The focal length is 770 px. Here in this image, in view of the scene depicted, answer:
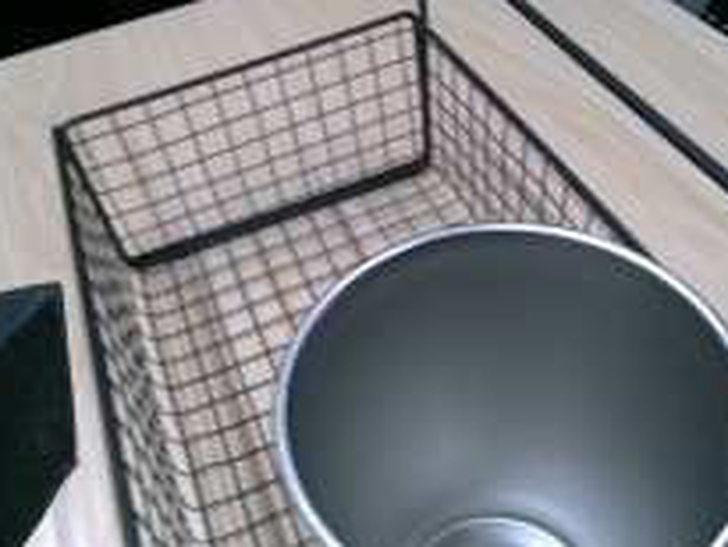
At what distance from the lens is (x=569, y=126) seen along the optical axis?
374mm

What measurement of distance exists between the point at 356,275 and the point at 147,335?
0.566ft

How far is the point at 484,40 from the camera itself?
0.434 m

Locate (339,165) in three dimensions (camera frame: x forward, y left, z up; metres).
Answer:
(0.371, 0.012, 0.052)

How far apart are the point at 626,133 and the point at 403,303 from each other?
23.5 centimetres

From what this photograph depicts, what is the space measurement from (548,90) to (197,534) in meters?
0.273

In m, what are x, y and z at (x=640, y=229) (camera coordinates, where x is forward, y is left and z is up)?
(0.324, -0.117, 0.019)

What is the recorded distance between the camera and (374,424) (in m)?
0.190

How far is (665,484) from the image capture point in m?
0.174

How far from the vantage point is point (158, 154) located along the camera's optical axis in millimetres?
392

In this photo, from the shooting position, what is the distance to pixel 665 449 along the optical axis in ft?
0.561

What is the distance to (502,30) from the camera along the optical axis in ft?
1.444

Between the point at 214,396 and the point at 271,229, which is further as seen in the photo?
the point at 271,229

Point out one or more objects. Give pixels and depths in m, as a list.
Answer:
- cup (523, 449): 0.219 m

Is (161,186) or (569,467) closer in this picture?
(569,467)

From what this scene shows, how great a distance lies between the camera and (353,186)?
0.353 meters

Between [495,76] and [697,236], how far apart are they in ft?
0.474

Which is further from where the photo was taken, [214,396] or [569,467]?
[214,396]
